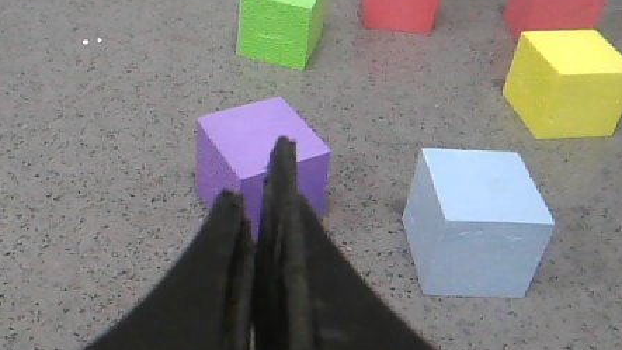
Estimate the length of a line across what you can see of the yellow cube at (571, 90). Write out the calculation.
Real size ≈ 8.2 cm
Endpoints: (571, 30), (571, 137)
Apparent size = 137 - 30 = 107 px
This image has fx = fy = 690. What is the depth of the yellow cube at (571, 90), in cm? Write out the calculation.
Distance = focal length × real size / apparent size = 690 × 8.2 / 107 = 52.9 cm
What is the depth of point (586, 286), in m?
0.408
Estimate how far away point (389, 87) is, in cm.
56.4
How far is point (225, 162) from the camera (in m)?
0.388
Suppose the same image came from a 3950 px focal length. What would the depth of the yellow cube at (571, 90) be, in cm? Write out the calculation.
Distance = focal length × real size / apparent size = 3950 × 8.2 / 107 = 302.7 cm
